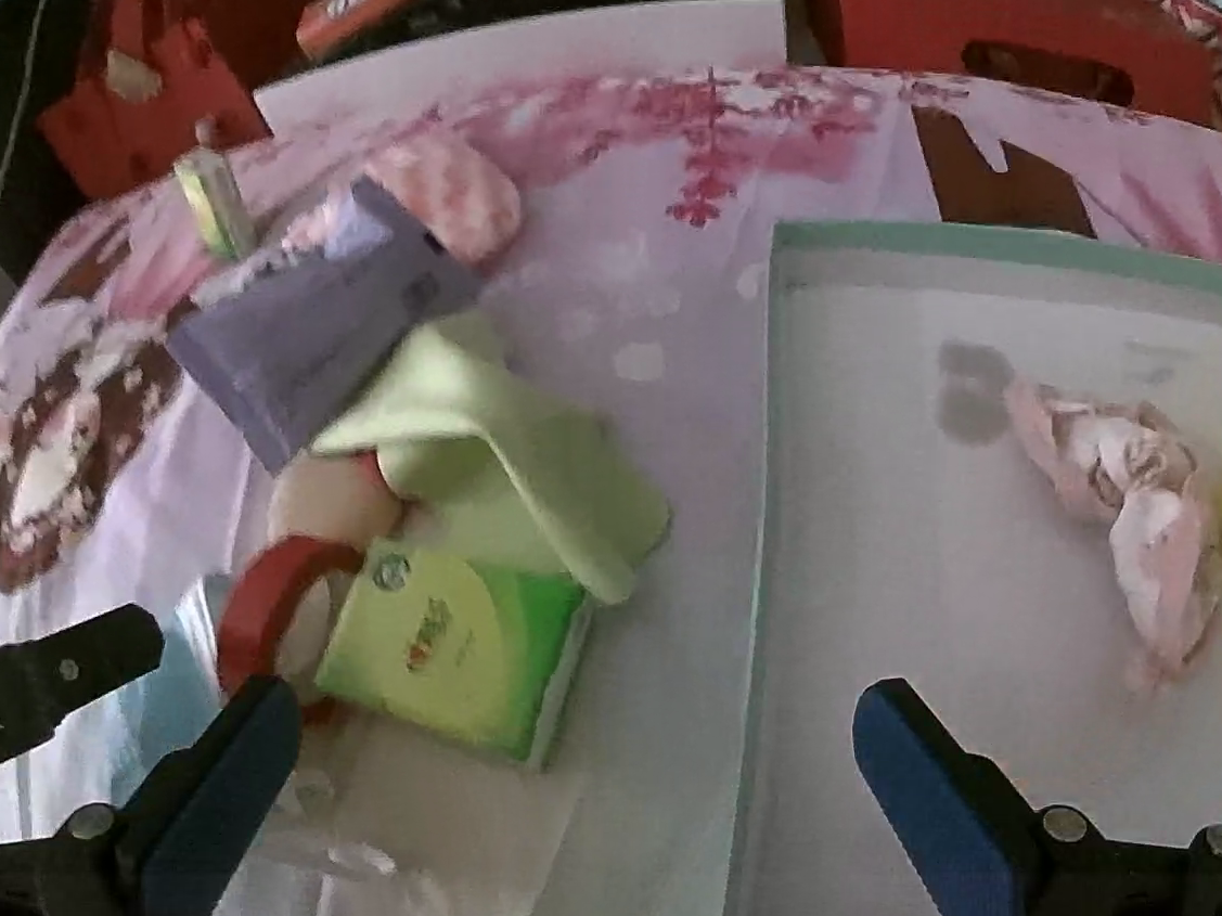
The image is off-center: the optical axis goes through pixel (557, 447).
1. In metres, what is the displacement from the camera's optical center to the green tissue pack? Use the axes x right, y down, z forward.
-0.029, 0.042, 0.161
